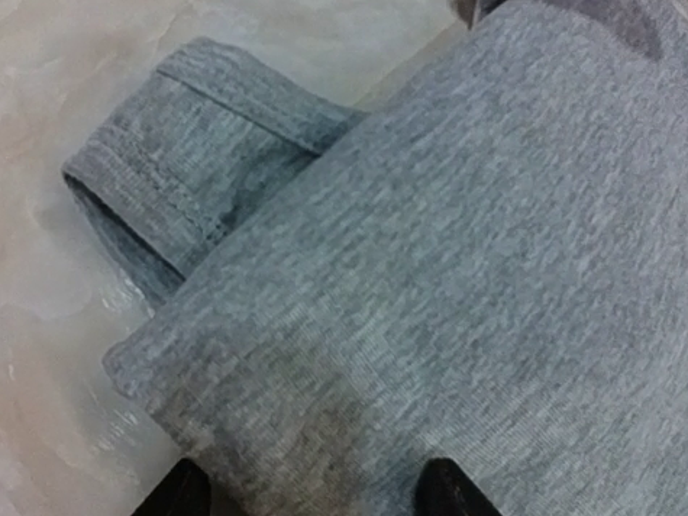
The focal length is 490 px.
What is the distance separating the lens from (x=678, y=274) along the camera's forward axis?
0.409 ft

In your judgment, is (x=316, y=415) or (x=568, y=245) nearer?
(x=316, y=415)

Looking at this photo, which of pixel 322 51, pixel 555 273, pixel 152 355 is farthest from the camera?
pixel 322 51

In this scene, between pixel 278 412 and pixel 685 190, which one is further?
pixel 685 190

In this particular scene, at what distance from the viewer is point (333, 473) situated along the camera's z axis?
0.091 m

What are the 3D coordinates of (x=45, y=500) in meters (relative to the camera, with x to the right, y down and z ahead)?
(-0.067, 0.057, 0.089)

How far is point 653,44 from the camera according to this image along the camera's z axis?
146mm

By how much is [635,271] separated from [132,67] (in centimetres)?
14.9

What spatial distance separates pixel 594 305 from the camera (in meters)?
0.112

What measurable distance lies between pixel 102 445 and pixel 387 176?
3.47 inches

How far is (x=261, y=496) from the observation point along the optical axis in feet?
0.291

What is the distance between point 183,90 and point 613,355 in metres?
0.123

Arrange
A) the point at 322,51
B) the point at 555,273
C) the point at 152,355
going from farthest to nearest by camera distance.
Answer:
the point at 322,51
the point at 555,273
the point at 152,355

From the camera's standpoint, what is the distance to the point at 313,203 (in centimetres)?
10.2

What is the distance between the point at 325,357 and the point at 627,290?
0.271 feet

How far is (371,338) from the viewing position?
0.322ft

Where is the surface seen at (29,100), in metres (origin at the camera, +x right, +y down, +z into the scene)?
(-0.085, -0.042, 0.110)

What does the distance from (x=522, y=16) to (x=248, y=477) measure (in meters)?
0.146

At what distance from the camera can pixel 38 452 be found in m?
0.091

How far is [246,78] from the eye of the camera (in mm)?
112

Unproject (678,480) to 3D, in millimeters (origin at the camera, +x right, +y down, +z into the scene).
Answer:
(90, 60, 103)

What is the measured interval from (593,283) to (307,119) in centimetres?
8.2

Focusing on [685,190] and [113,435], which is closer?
[113,435]
